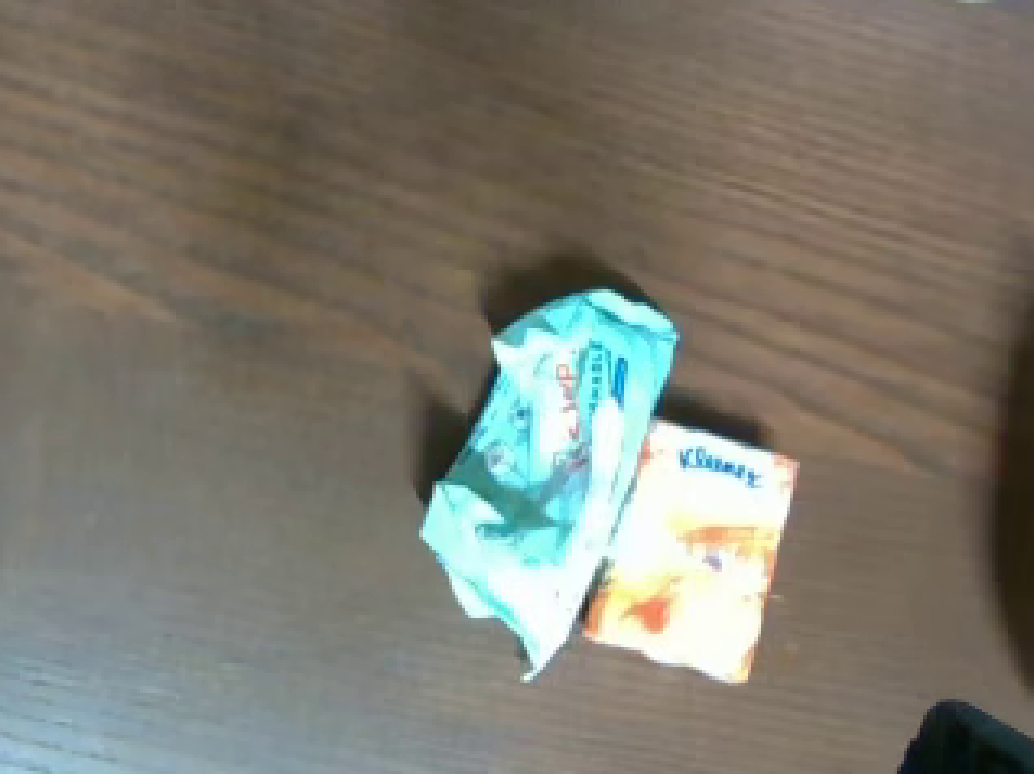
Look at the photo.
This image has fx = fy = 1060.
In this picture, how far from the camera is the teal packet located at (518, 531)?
approx. 30.8 centimetres
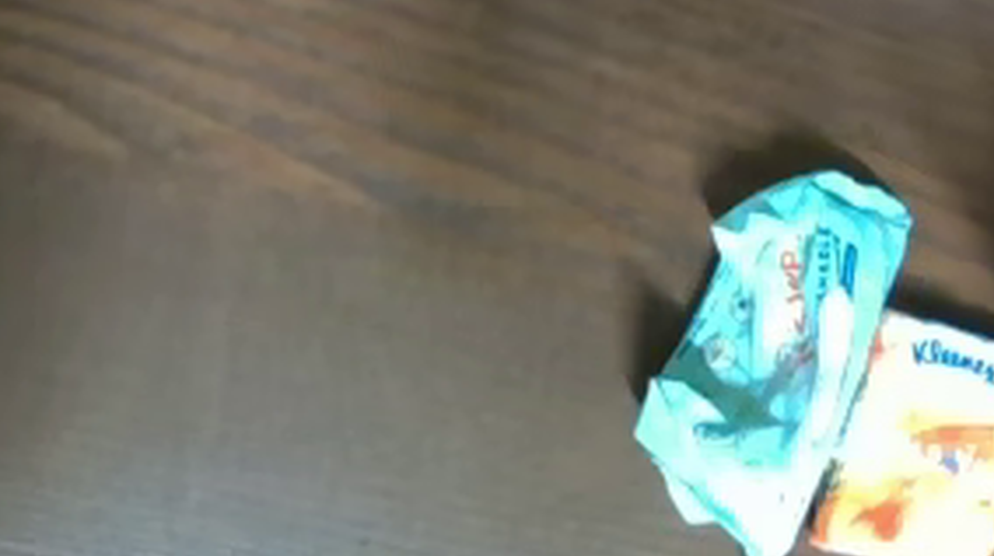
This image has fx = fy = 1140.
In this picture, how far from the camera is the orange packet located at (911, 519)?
approx. 32.4 centimetres
